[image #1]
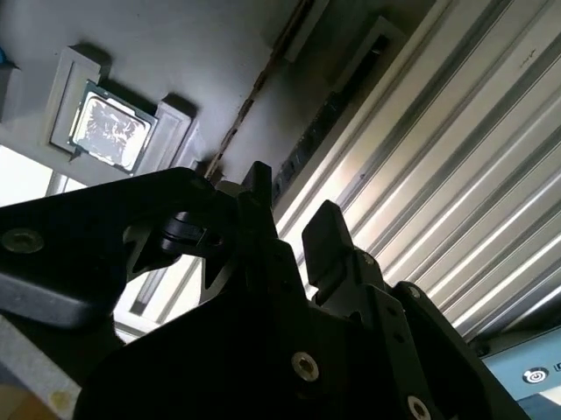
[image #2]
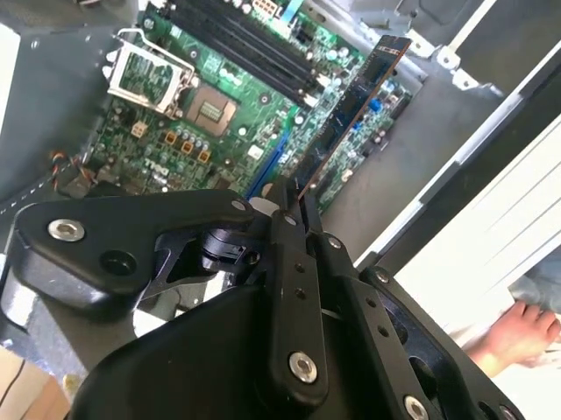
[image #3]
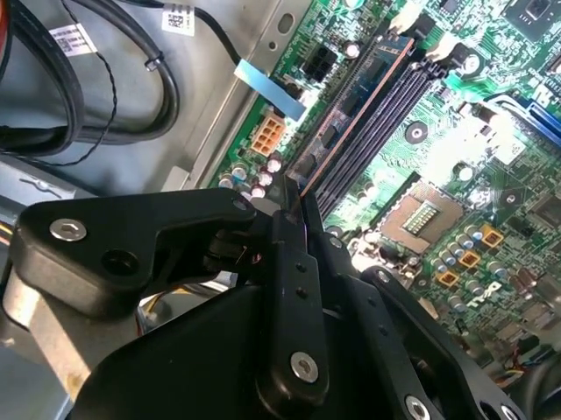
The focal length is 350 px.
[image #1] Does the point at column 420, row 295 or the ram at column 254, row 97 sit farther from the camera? the ram at column 254, row 97
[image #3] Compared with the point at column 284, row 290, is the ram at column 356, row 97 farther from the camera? yep
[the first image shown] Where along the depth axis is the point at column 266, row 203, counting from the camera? 11.7 centimeters
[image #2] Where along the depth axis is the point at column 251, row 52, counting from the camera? 30.5 centimeters
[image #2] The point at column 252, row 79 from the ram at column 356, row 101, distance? 20.5 centimeters
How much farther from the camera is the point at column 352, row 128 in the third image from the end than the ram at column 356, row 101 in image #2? 5.5 centimeters
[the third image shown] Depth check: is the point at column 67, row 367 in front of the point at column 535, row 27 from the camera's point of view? yep
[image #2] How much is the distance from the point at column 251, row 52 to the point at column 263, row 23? 2.5 centimeters
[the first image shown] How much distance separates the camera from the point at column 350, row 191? 21.4 centimeters
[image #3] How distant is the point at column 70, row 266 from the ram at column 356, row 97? 14.4 centimeters
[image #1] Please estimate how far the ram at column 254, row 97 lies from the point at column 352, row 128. 5.7 centimeters
